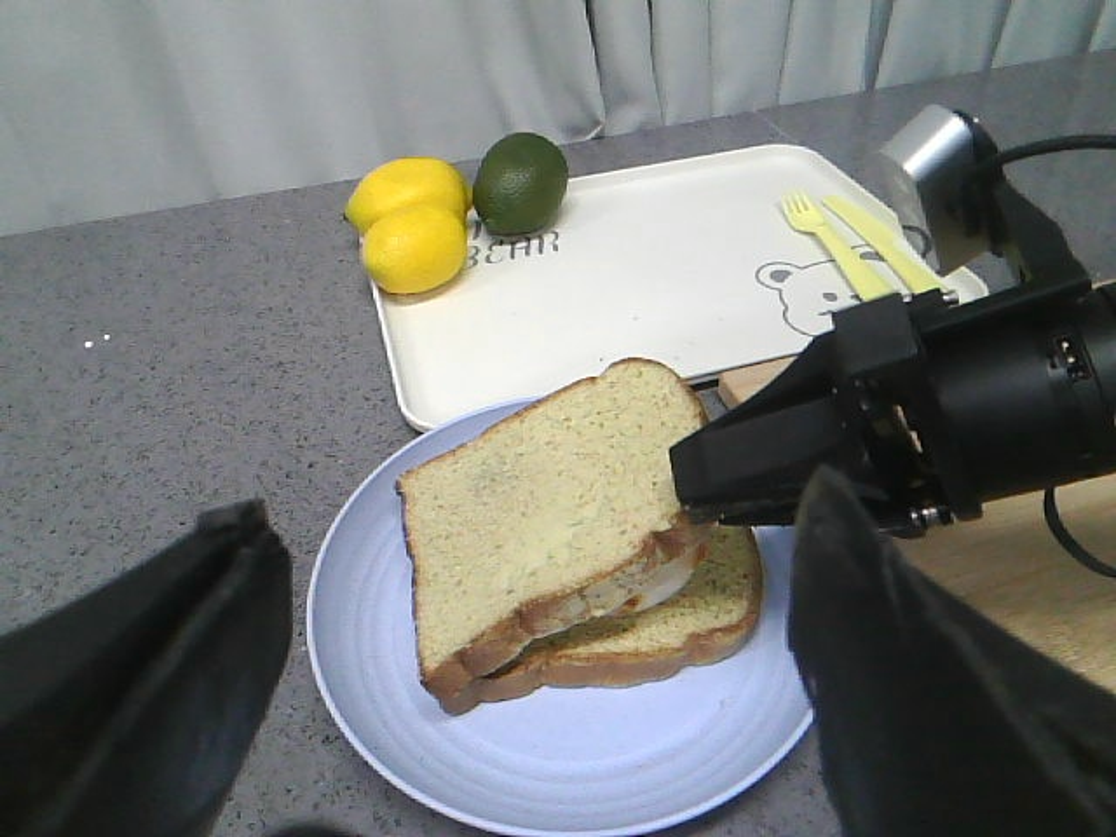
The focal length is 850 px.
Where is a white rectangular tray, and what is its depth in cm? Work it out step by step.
Pixel: (672, 262)
Edges: (383, 325), (819, 246)
Size in the image = √((819 − 383)² + (325 − 246)²) = 443 px
Physical size ≈ 31.0 cm
Distance from the camera = focal length × physical size ÷ size in the image = 850 × 31.0 ÷ 443 = 59.5 cm
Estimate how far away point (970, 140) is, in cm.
27.3
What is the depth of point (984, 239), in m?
0.289
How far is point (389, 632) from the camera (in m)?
0.370
